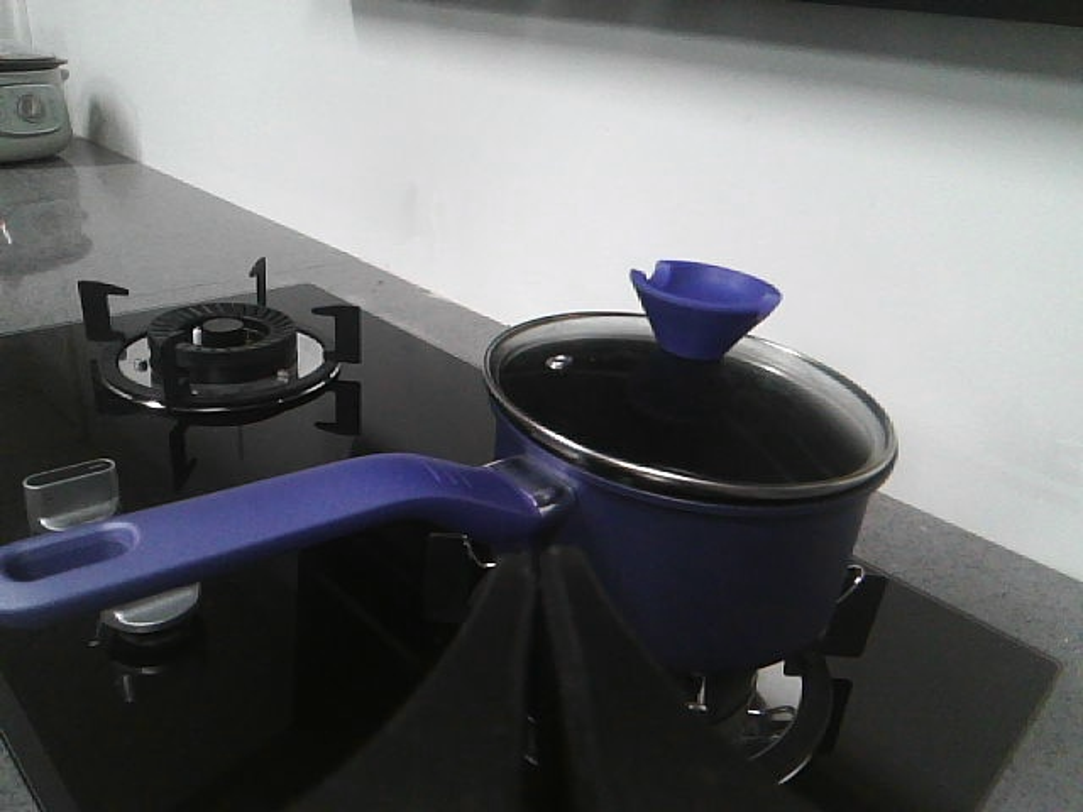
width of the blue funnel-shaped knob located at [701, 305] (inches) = 1.9
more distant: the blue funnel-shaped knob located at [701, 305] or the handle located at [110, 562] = blue funnel-shaped knob
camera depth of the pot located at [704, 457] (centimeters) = 30.0
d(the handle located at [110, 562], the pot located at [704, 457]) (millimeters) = 191
